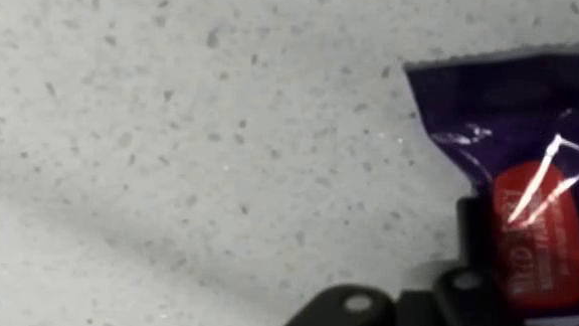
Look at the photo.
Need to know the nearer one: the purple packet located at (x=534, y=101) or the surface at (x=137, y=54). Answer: purple packet located at (x=534, y=101)
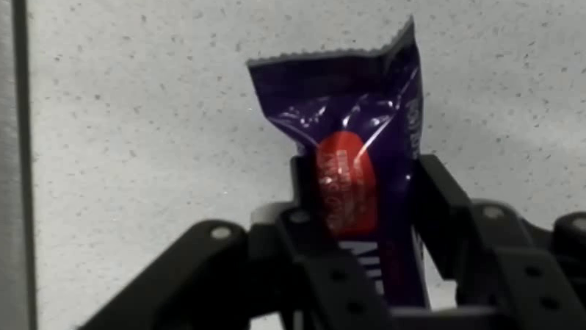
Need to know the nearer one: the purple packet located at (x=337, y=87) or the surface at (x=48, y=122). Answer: purple packet located at (x=337, y=87)
